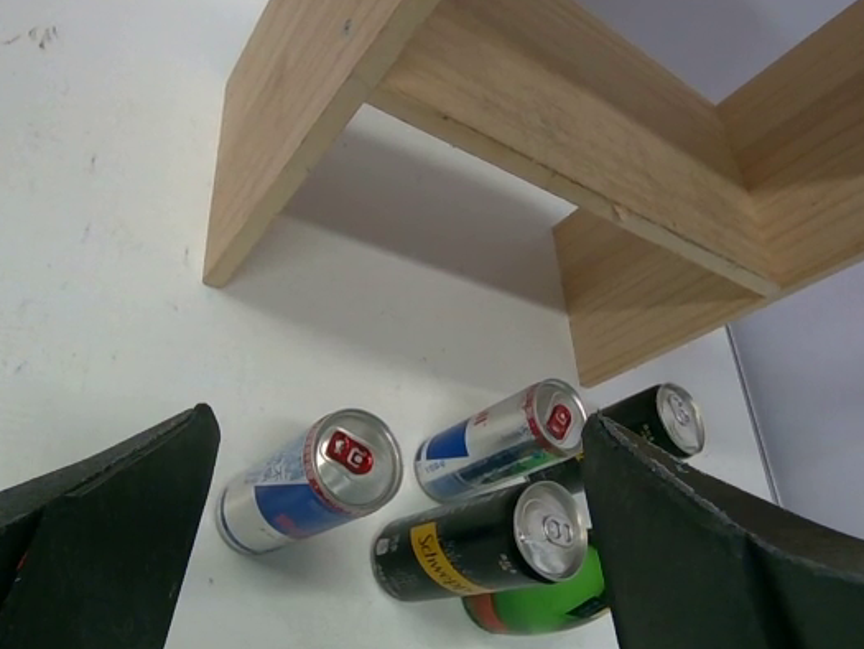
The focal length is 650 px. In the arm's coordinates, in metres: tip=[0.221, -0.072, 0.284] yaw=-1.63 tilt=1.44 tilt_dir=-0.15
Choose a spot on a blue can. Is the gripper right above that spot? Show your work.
Blue can: pixel (301, 483)
Spot straight below the gripper: (113, 593)
Error right in the image ≈ 0.051 m
Error up in the image ≈ 0.041 m
Image right, in the arm's axes = (cos(yaw), sin(yaw)) = (cos(-1.63), sin(-1.63)) = (-0.059, -0.998)
Image up, in the arm's axes = (-sin(yaw), cos(yaw)) = (0.998, -0.059)
Move = error right × image right + error up × image up = 0.051 × (-0.059, -0.998) + 0.041 × (0.998, -0.059) = (0.038, -0.053) m
Goal = tip + move = (0.221, -0.072) + (0.038, -0.053) = (0.259, -0.125) m
Length of the move = √(0.038² + (-0.053)²) = 0.065 m
Lined up (within 0.02 m)? 0.065 ≥ 0.02, so no
